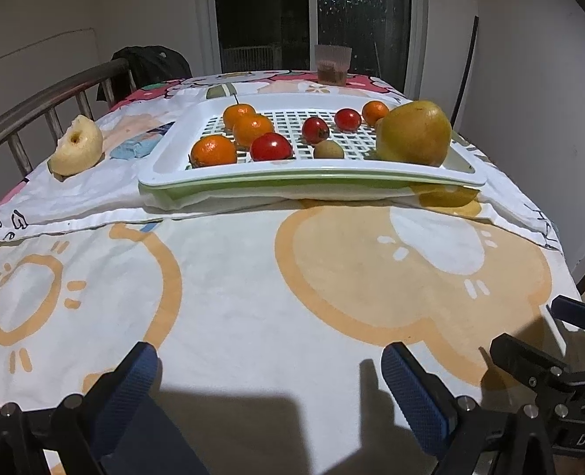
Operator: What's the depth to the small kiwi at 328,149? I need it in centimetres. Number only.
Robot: 22.0
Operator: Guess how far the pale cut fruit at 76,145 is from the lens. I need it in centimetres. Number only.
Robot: 24.9
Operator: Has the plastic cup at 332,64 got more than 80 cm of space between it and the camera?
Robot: nope
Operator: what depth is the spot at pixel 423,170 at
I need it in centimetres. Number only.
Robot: 19.2
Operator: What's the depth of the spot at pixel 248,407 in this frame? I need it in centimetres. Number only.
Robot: 10.4
